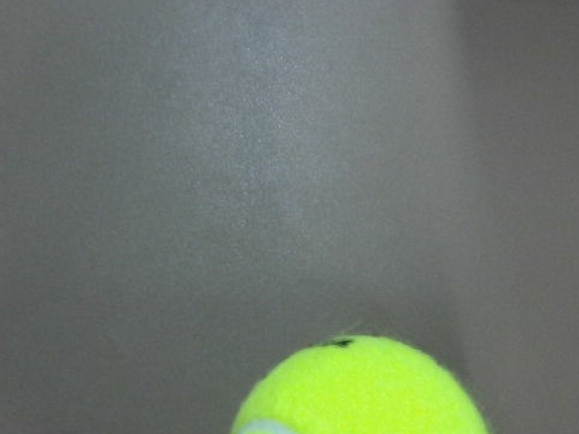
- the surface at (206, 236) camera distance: 212 millimeters
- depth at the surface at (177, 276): 206 millimeters
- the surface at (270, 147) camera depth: 227 millimeters
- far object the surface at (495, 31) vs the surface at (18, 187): The surface at (495, 31)
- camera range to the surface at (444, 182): 231 millimeters
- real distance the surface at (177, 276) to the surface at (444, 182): 115 millimeters
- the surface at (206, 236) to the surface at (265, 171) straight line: 36 millimeters
